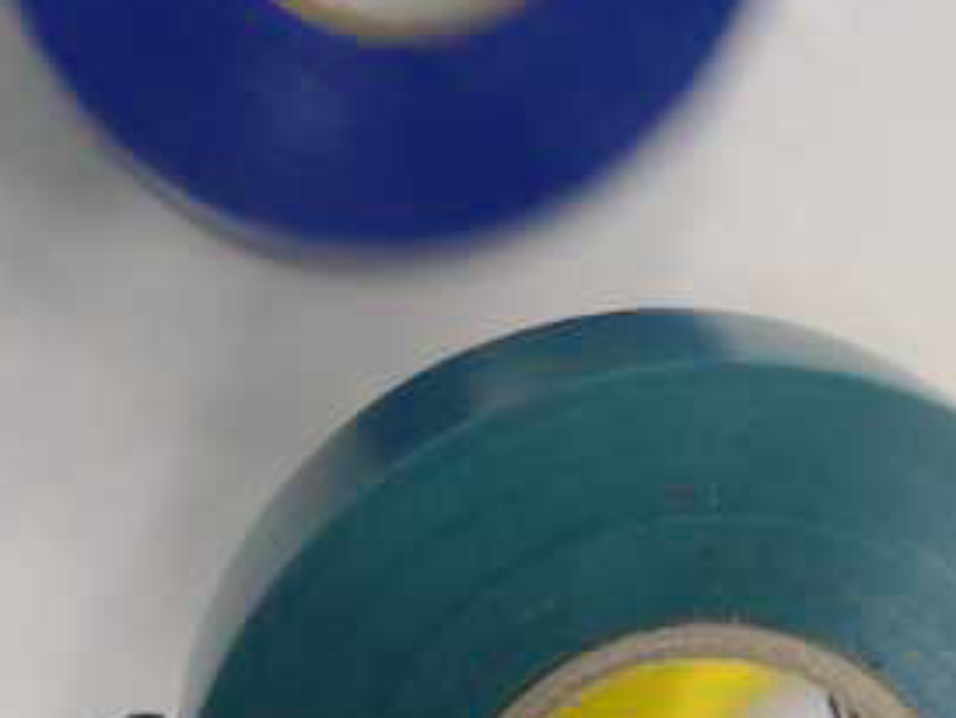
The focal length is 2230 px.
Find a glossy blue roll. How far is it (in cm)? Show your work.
Location: (295, 127)
Endpoints: (50, 57), (705, 57)
Size in pixels = 705 - 50 = 655 px
Actual size ~ 6.0 cm
Depth = focal length * actual size / size in pixels = 2230 * 6.0 / 655 = 20.4 cm
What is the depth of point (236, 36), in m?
0.202
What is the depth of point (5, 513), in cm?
22.3
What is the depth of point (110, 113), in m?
0.203
